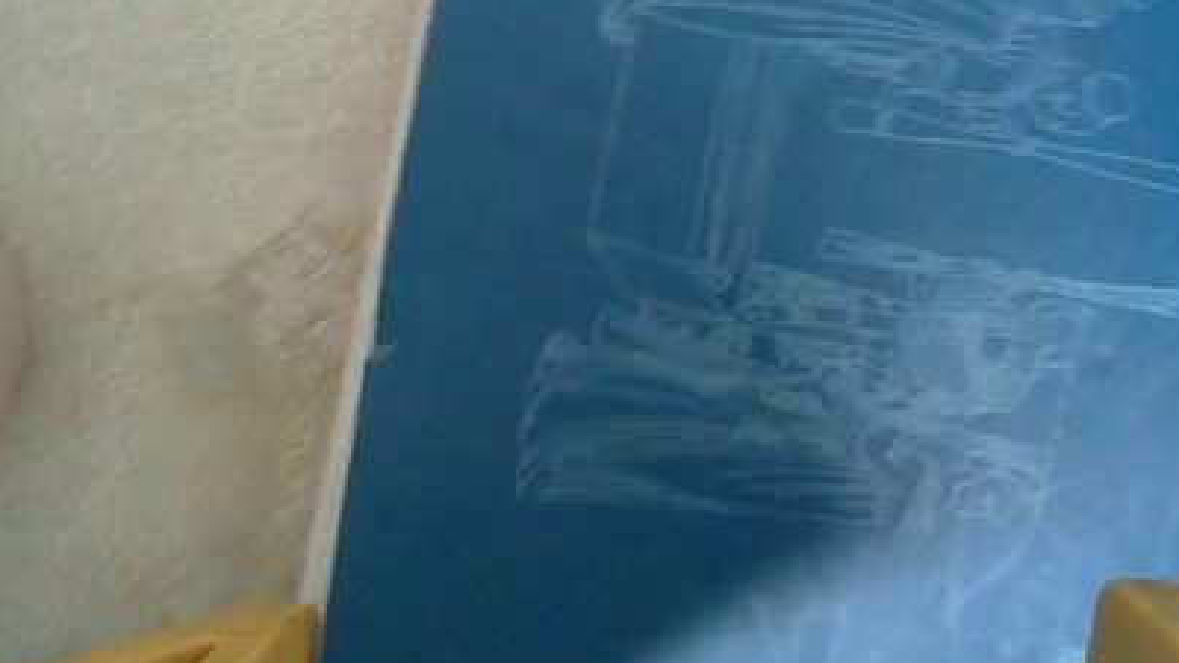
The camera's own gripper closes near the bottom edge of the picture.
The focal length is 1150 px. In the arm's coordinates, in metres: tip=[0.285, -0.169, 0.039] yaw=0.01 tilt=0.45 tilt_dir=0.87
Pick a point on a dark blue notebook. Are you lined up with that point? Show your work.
Dark blue notebook: pixel (962, 198)
Where the gripper would land: (664, 580)
Gap right in the picture ~ 0.029 m
Gap up in the picture ~ 0.034 m
Picture right, in the arm's axes = (cos(yaw), sin(yaw)) = (cos(0.01), sin(0.01)) = (1.000, 0.010)
Picture up, in the arm's axes = (-sin(yaw), cos(yaw)) = (-0.010, 1.000)
Move = gap right * picture right + gap up * picture up = 0.029 * (1.000, 0.010) + 0.034 * (-0.010, 1.000) = (0.029, 0.034) m
Target = tip + move = (0.285, -0.169) + (0.029, 0.034) = (0.314, -0.135) m
Distance to move = sqrt(0.029**2 + 0.034**2) = 0.045 m
Lined up (within 0.02 m)? 0.045 >= 0.02, so no
